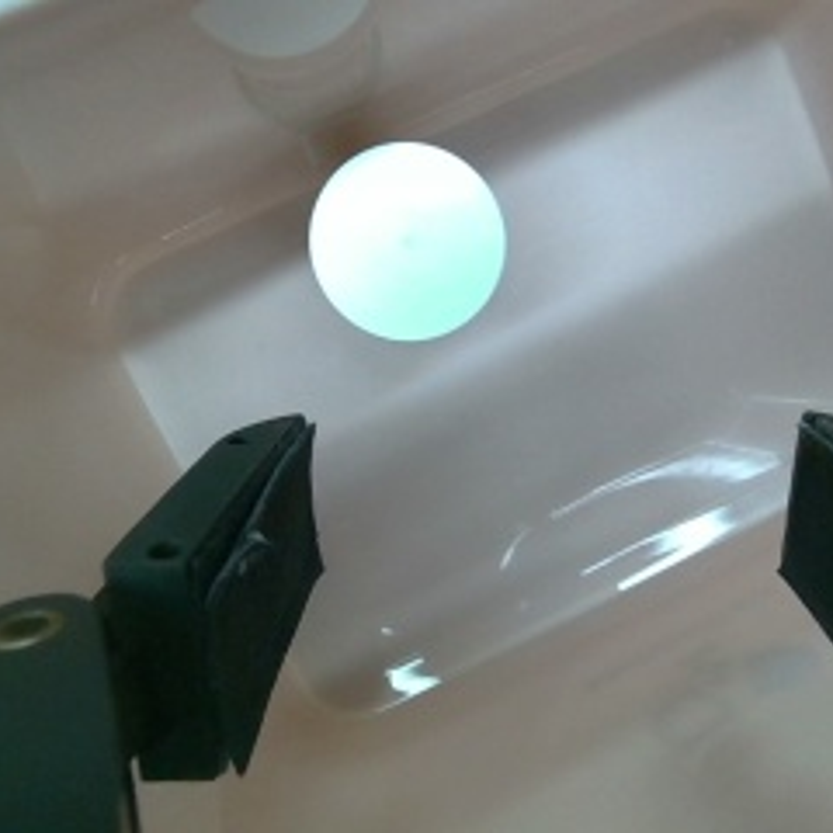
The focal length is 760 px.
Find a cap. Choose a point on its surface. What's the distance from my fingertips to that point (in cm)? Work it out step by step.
Where the fingertips would meet: at (543, 466), depth ≈ 11.4 cm
Cap: at (407, 237), depth ≈ 15.3 cm
Forward = object depth - fingertip depth = 15.3 - 11.4 = 3.9 cm
Right of the fingertips ≈ -2.4 cm
Down from the fingertips ≈ -4.4 cm
Distance = √(forward² + right² + down²) = √(3.9² + (-2.4)² + (-4.4)²) = 6.4 cm
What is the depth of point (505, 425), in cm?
21.8
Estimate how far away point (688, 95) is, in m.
0.21
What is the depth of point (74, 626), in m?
0.06
